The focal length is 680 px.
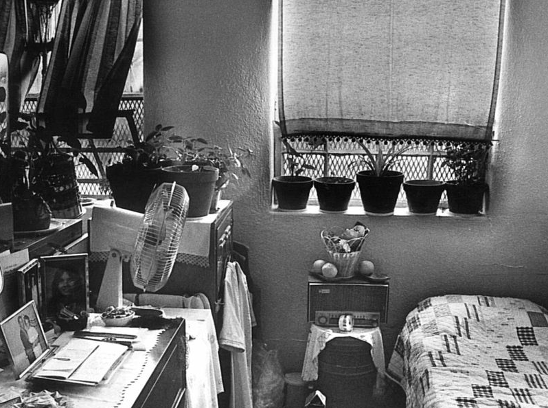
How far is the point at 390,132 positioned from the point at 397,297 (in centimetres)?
100

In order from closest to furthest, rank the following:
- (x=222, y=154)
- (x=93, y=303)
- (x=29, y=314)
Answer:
(x=29, y=314), (x=93, y=303), (x=222, y=154)

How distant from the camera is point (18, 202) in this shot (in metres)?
2.35

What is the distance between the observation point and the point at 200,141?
3631mm

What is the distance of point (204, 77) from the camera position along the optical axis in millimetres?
3971

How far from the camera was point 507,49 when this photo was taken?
3.98m

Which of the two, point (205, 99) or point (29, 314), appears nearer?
point (29, 314)

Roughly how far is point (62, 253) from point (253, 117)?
1774 millimetres

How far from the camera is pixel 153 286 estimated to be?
2.32 meters

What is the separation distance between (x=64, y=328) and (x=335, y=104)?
7.50ft

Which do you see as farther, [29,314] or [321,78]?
[321,78]

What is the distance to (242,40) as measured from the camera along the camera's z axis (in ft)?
12.9

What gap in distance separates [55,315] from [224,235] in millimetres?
1228

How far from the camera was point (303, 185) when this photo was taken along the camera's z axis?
4.08m

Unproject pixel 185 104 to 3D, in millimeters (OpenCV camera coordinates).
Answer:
(-523, -582, 3991)

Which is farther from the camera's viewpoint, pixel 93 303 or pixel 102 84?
pixel 102 84

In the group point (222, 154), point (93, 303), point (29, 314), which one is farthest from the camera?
point (222, 154)

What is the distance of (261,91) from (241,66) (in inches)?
7.1

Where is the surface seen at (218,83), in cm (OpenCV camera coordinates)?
(-32, -70, 397)

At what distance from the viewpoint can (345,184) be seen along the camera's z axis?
13.3ft

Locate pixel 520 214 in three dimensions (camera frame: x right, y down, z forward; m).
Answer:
(1.46, 0.06, 4.08)

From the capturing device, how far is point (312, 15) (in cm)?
399

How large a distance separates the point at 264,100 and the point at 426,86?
3.12 feet
